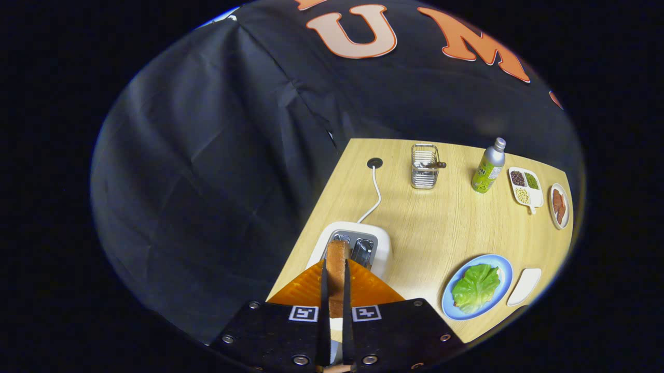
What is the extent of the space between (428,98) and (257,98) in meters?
0.719

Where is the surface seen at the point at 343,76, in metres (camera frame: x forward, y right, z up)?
(0.572, 0.030, 0.580)

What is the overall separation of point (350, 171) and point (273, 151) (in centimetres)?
41.7

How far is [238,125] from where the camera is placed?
1.867 feet

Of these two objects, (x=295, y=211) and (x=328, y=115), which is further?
(x=295, y=211)

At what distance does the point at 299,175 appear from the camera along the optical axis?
898 millimetres

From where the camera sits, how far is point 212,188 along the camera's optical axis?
1.768ft

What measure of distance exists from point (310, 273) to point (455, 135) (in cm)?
75.0

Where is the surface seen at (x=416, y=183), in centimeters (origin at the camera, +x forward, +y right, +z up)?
(44.6, 22.6, 3.3)

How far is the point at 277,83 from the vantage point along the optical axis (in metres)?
0.607

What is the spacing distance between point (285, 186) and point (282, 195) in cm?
6.0

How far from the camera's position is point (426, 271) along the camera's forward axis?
12.41 inches

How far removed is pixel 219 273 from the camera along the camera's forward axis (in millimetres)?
530

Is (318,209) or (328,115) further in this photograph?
(328,115)

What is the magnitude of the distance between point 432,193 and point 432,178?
0.054 m

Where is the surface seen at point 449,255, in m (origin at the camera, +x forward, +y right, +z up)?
(0.316, 0.270, -0.171)

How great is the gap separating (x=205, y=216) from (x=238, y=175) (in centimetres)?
24.1

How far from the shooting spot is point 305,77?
0.618 meters

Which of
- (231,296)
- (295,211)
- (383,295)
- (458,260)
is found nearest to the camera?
(383,295)

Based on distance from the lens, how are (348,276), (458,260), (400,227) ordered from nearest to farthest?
(348,276) → (458,260) → (400,227)

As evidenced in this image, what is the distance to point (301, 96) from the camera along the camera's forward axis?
0.706 meters

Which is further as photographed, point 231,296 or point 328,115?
point 328,115

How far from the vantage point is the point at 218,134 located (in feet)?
1.672
